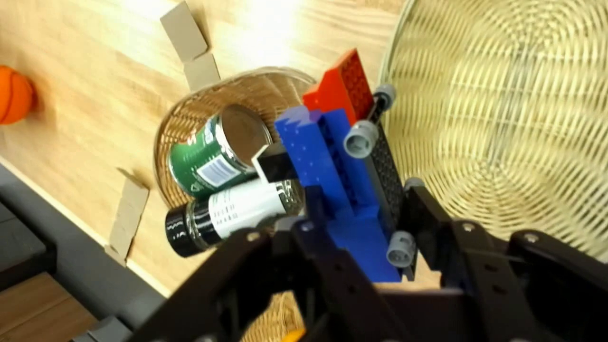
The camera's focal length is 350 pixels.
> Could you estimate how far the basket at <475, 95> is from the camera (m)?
Approximately 0.256 m
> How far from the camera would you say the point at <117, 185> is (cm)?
Approximately 49.9 cm
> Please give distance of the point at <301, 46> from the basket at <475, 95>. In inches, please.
Approximately 6.0 in
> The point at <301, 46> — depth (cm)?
Approximately 31.7 cm
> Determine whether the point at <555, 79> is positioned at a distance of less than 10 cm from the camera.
No
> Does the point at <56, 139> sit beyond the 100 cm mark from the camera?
No
